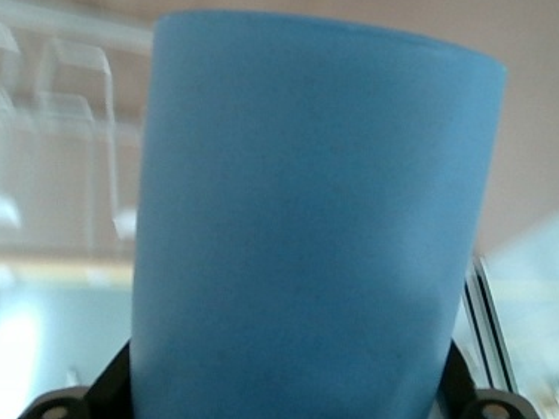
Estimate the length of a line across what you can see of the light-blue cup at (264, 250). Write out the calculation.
Actual span ≈ 6.3 cm
Opposite edges: (137, 238), (465, 271)
Span in the image = √((465 - 137)² + (271 - 238)²) = 330 px
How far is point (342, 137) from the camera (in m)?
0.091
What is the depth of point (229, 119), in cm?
9.2
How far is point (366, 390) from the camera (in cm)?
10.2
